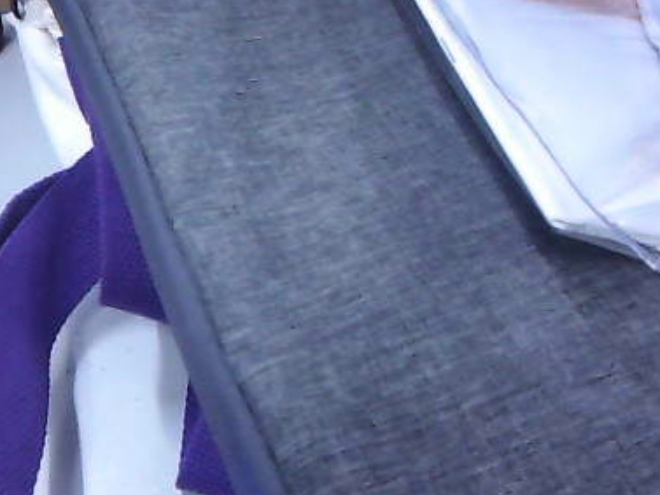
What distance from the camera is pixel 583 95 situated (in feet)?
0.656

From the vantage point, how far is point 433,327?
0.165 m

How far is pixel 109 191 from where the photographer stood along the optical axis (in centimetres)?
21.7

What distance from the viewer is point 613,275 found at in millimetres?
176

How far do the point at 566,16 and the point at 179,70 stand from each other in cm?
11.9

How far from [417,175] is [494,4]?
73 mm

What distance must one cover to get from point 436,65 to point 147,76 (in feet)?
0.273

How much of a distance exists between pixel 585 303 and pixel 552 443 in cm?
3.5

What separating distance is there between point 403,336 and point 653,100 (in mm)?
95

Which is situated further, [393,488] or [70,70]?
[70,70]

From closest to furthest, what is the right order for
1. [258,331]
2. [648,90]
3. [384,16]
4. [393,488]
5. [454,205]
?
[393,488]
[258,331]
[454,205]
[648,90]
[384,16]

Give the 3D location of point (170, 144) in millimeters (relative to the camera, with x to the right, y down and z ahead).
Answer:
(-42, -27, 206)

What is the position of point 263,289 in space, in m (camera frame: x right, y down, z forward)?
(-0.014, 0.009, 0.172)

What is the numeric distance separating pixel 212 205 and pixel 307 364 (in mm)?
53

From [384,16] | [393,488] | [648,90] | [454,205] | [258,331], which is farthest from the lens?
[384,16]

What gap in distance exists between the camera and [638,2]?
0.269 m

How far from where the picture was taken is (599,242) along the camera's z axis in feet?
0.511

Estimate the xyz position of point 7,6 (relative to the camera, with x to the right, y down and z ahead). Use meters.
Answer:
(-0.184, -0.138, 0.438)

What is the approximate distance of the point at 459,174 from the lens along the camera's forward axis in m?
0.199

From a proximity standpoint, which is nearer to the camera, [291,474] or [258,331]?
[291,474]

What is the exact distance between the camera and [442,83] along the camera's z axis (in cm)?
22.5

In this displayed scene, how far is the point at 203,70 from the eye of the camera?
8.98 inches

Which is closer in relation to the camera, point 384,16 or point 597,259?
point 597,259
